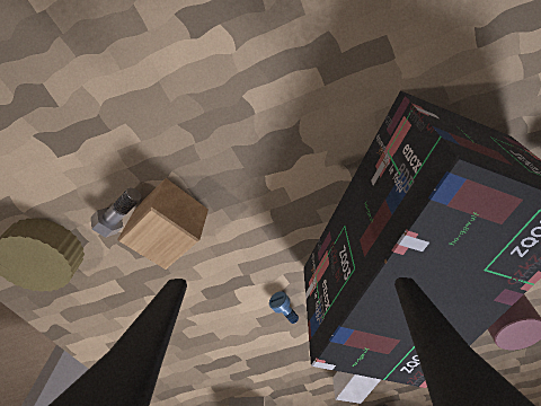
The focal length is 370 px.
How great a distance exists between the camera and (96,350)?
32.3 cm

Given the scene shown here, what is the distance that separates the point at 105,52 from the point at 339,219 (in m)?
0.15

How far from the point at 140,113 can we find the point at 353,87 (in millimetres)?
115

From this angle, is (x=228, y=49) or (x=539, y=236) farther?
(x=228, y=49)

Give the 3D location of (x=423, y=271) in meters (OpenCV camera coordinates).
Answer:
(0.068, 0.030, 0.158)

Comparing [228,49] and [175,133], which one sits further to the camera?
[175,133]

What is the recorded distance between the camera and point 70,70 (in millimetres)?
191

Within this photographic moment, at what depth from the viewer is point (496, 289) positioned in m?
0.16

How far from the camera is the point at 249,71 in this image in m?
0.19

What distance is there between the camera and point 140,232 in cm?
20.8

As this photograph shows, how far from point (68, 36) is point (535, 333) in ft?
1.01

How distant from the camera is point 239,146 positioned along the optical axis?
0.696 ft

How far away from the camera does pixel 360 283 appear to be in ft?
0.56

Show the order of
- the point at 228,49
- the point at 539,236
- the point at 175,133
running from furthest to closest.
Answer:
the point at 175,133, the point at 228,49, the point at 539,236

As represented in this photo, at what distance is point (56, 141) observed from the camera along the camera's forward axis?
21.4cm

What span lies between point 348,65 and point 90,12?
0.12 m

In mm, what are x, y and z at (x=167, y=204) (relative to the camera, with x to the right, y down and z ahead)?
(-57, 1, 210)
